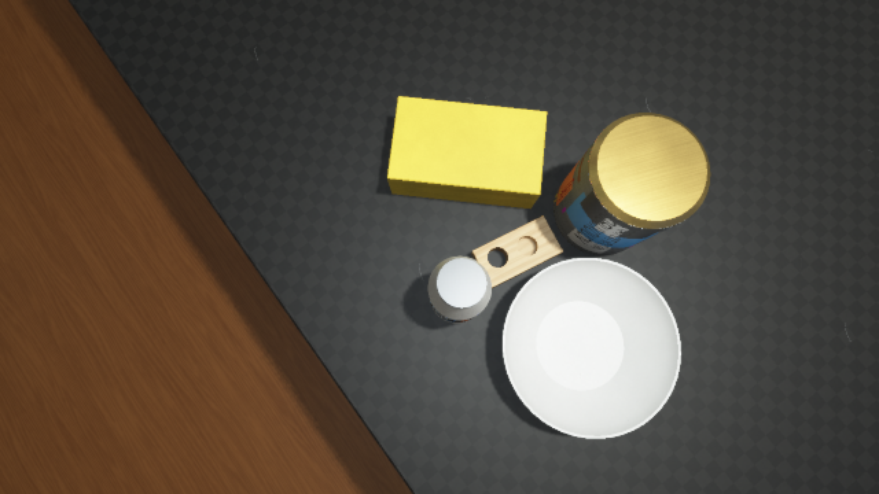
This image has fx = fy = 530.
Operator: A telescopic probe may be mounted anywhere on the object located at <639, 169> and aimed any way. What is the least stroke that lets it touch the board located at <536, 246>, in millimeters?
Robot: 8
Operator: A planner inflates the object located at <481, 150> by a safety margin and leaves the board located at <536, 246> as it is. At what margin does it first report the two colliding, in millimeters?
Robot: 11
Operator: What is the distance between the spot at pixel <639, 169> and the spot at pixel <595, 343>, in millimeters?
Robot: 145
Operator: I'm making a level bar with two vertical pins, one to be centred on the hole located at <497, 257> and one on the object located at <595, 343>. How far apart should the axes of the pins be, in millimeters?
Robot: 90
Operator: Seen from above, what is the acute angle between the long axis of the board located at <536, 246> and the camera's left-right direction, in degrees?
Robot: 27
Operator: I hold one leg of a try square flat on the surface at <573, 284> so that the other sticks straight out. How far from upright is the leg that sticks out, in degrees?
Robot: 44
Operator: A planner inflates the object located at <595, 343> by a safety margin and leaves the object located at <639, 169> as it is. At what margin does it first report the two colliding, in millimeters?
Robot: 9
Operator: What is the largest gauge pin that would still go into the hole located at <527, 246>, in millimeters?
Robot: 16
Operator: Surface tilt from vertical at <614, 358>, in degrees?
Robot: 89
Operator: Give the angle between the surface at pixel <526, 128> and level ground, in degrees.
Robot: 0
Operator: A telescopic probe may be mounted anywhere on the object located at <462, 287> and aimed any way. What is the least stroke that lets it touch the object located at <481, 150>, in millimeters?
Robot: 55
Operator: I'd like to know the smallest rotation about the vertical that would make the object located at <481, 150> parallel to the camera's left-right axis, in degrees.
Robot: 6
